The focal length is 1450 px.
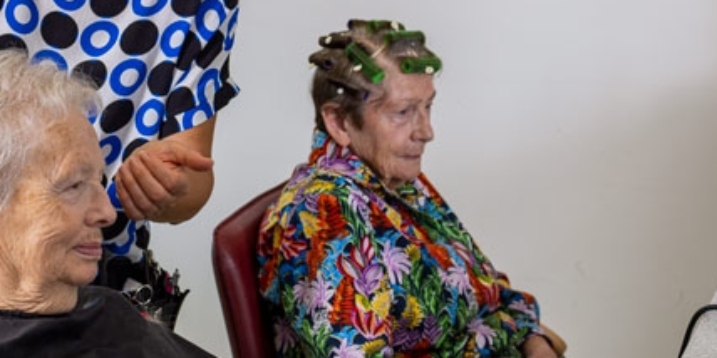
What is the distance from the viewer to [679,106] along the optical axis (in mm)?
3491

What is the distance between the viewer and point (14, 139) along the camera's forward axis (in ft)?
5.58

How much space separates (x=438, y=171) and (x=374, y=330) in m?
1.50

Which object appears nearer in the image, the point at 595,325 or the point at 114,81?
the point at 114,81

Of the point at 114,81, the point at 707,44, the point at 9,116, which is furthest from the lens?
the point at 707,44

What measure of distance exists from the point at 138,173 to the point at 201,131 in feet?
0.97

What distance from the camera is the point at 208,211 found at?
149 inches

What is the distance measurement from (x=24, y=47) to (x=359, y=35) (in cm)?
59

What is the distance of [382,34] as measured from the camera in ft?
7.99

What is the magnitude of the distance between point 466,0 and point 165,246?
102 centimetres

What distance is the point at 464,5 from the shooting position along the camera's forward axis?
355 centimetres

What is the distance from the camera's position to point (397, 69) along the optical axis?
241 centimetres

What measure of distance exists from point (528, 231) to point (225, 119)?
2.72 ft

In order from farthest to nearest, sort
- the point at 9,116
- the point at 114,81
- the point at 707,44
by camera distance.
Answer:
the point at 707,44 → the point at 114,81 → the point at 9,116

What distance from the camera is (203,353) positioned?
1956 mm

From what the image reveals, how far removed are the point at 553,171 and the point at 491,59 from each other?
32cm

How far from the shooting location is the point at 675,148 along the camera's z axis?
352cm

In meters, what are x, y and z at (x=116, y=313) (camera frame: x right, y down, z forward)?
(-0.32, 0.18, 1.88)

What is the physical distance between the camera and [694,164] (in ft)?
11.5

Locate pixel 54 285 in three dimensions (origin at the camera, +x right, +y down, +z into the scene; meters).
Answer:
(-0.37, 0.13, 1.77)

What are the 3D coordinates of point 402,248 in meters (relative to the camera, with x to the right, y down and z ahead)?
(0.07, 0.11, 2.33)

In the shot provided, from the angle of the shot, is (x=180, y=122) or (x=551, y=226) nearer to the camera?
(x=180, y=122)

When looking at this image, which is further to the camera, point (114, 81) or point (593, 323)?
point (593, 323)
